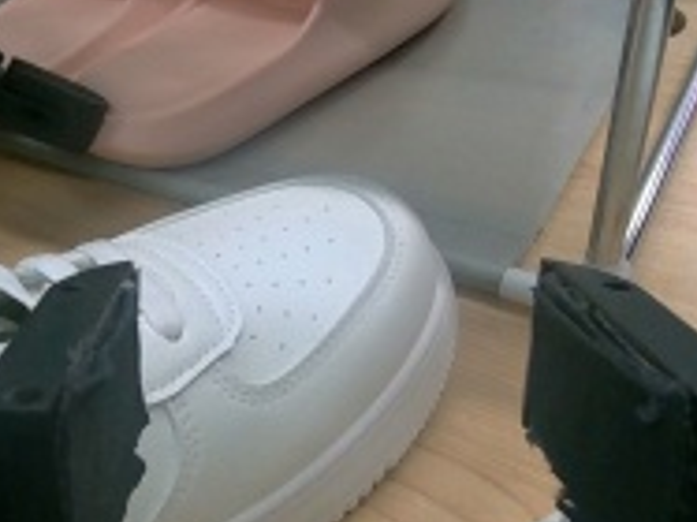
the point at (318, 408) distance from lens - 0.197 meters
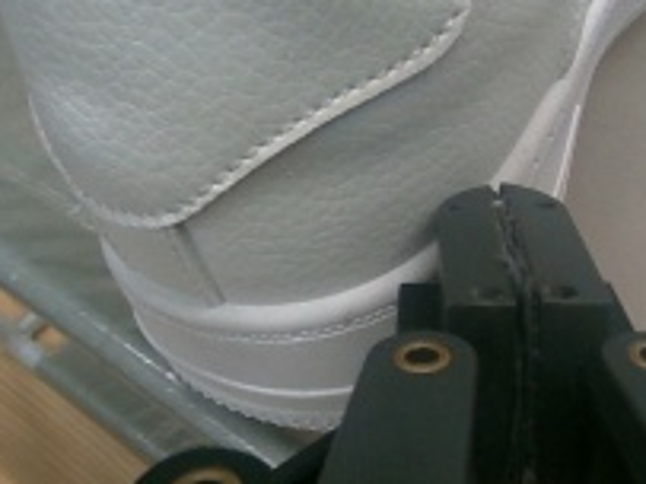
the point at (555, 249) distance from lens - 0.087 meters
